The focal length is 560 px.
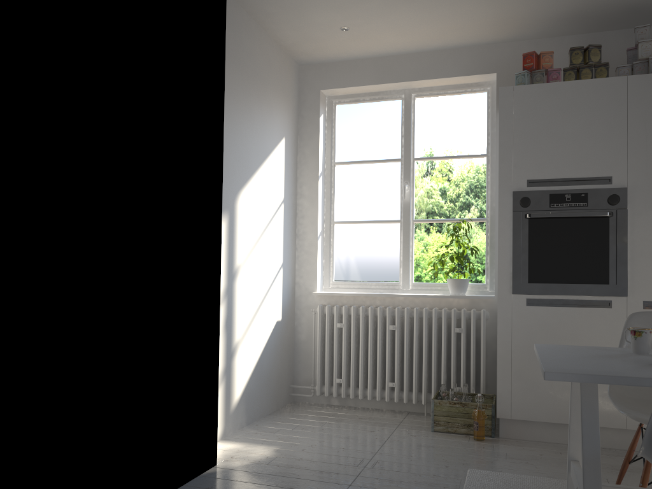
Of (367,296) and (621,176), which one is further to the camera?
(367,296)

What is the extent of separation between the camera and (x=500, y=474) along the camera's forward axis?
2691 mm

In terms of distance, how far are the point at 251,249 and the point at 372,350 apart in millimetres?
1124

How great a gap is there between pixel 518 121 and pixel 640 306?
1255mm

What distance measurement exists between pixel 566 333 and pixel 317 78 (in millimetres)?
2559

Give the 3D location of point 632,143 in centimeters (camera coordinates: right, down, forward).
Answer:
(171, -69, 315)

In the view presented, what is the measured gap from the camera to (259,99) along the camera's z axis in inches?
145

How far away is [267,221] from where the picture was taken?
381 cm

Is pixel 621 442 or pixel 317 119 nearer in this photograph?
pixel 621 442

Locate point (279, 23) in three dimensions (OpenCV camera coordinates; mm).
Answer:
(-302, -1570, 3639)

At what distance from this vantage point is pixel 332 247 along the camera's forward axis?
4.41 metres

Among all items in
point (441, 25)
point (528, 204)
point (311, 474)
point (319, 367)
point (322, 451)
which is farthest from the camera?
point (319, 367)

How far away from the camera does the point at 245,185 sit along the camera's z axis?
3497mm

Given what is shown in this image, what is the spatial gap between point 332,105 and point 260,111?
0.90 meters

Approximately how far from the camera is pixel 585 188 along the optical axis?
322 centimetres

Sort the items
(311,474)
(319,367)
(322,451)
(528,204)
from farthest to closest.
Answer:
(319,367) → (528,204) → (322,451) → (311,474)

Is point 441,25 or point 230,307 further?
point 441,25

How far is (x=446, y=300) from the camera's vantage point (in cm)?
395

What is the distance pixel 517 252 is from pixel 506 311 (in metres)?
0.35

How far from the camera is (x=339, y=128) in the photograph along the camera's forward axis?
4.43 meters

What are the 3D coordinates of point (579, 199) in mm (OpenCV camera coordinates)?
(1447, -382, 3218)

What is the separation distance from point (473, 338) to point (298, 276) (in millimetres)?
1370

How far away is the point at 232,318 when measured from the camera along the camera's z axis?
3351mm
